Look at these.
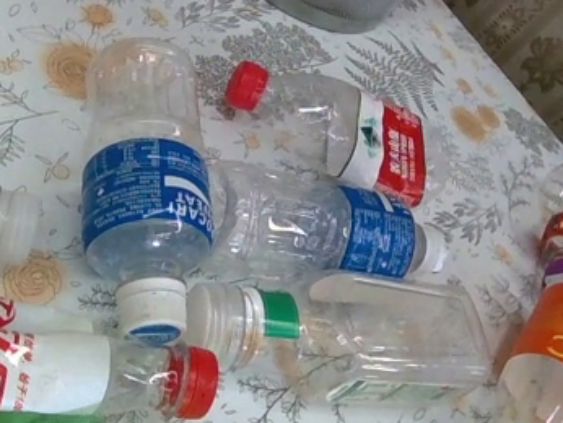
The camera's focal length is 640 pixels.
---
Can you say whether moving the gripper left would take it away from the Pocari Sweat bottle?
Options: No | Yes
No
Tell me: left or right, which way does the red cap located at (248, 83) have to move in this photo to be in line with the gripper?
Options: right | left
right
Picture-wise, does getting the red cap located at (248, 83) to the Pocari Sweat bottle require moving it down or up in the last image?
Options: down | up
down
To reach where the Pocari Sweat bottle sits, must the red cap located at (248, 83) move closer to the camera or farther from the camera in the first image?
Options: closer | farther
closer
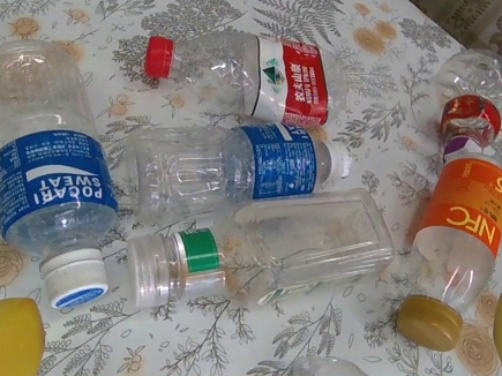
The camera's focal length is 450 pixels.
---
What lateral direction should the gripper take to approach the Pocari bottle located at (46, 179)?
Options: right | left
left
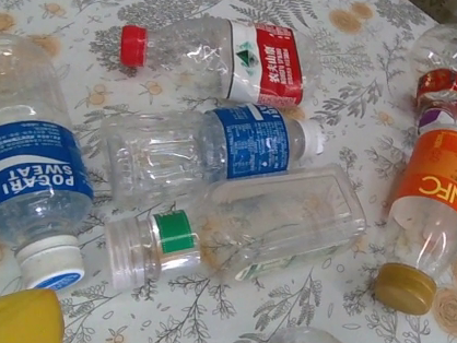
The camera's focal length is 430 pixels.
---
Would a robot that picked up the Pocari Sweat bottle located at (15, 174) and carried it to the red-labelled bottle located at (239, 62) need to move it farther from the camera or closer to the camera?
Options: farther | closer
farther
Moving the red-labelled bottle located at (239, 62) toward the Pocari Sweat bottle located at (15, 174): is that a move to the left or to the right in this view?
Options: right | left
left
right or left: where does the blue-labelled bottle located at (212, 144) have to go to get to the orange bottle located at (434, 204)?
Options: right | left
right
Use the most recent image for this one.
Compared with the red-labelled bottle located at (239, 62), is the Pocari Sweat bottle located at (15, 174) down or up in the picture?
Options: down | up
down
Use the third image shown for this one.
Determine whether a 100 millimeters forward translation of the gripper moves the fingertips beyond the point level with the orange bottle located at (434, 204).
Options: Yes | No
No
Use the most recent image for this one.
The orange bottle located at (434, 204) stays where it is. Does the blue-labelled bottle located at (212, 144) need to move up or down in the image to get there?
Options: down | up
down
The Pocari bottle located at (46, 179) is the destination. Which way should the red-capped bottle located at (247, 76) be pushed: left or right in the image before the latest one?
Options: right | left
left
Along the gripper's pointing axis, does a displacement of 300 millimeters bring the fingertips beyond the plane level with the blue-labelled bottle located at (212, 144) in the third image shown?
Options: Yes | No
Yes
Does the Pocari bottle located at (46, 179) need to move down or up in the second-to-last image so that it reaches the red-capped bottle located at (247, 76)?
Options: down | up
up
